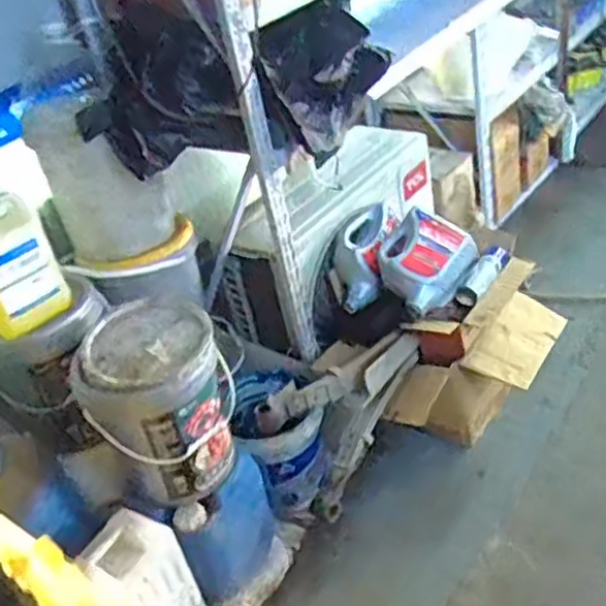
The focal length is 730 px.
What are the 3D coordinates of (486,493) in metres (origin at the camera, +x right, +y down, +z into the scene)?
(0.516, 0.536, 2.029)

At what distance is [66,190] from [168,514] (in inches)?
32.25

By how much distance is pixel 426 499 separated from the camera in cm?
200.4

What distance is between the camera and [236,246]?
2104mm

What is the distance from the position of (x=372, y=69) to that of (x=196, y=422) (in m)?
0.90

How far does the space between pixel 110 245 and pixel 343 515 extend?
3.083 feet

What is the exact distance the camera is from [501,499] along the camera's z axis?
6.498 ft

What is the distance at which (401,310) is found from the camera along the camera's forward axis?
1978 mm

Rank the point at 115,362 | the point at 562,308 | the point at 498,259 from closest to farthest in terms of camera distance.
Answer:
the point at 115,362
the point at 498,259
the point at 562,308

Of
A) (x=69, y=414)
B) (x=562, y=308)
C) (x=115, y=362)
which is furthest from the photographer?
(x=562, y=308)

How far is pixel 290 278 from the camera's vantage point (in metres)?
1.94

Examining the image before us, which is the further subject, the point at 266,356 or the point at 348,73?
the point at 266,356

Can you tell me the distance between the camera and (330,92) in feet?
5.50

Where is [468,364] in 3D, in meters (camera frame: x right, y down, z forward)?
(0.450, 0.169, 1.973)

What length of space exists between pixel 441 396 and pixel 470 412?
115 mm

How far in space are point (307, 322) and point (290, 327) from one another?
60mm

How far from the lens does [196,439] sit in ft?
5.21

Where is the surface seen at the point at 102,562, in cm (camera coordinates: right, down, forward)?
(-41.2, 53.3, 150.1)

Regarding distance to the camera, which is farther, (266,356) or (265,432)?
(266,356)

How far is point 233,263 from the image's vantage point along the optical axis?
2.16 m

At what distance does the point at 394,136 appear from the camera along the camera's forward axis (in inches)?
99.59

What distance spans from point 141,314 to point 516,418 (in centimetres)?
116.2

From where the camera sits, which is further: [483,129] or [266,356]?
[483,129]
